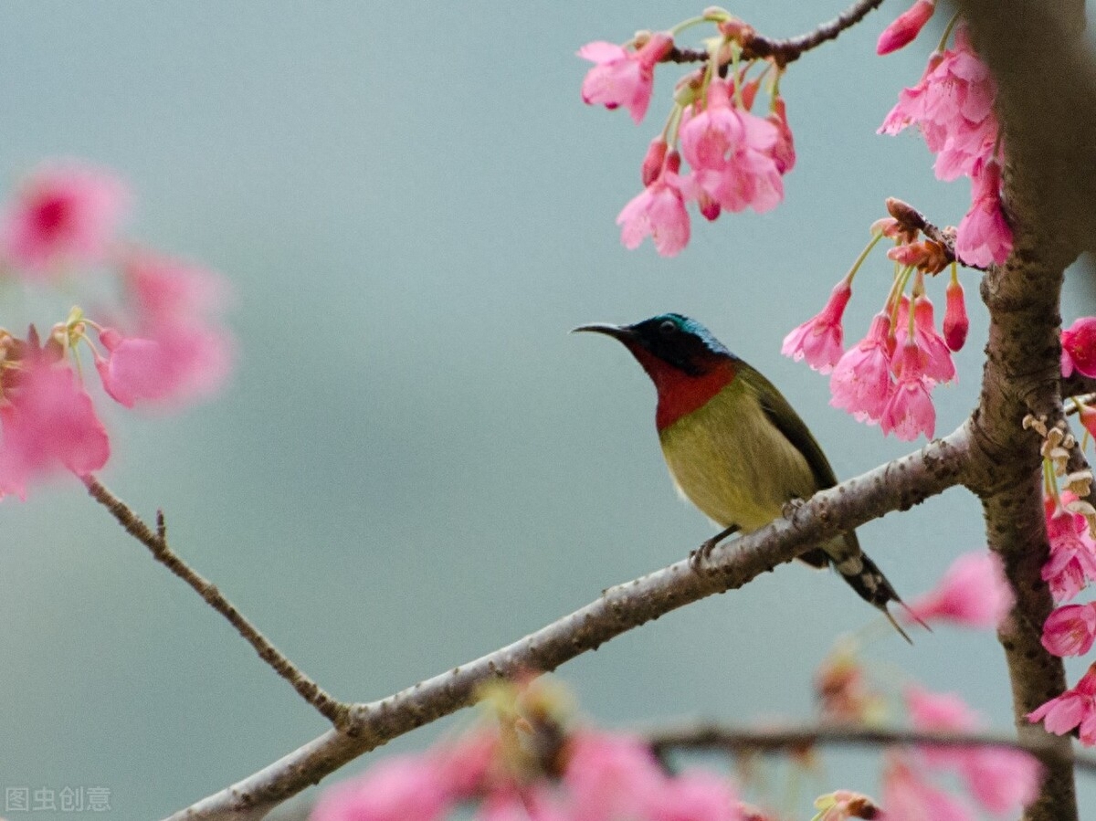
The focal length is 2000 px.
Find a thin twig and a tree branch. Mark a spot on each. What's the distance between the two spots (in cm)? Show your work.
Thin twig: pixel (215, 601), depth ≈ 38.4 cm
Tree branch: pixel (602, 623), depth ≈ 41.7 cm
Difference in the image plane ≈ 7.5 cm
Depth difference = 41.7 - 38.4 = 3.3 cm
Straight-line distance = sqrt(difference in the image plane^2 + depth difference^2) = sqrt(7.5^2 + 3.3^2) = 8.2 cm
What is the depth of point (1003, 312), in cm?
37.2
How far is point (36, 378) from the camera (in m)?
0.351
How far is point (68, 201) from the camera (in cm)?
34.7
